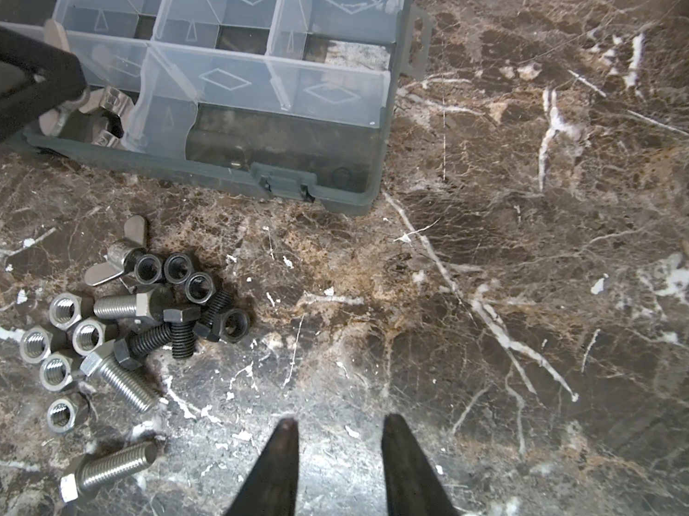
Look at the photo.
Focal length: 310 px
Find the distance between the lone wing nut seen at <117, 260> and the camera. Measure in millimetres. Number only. 215
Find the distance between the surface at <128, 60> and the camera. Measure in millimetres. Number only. 204
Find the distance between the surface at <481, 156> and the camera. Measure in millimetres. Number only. 220
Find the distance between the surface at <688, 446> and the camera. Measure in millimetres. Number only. 186
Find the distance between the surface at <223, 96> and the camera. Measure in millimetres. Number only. 225
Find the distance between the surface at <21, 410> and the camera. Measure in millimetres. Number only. 226
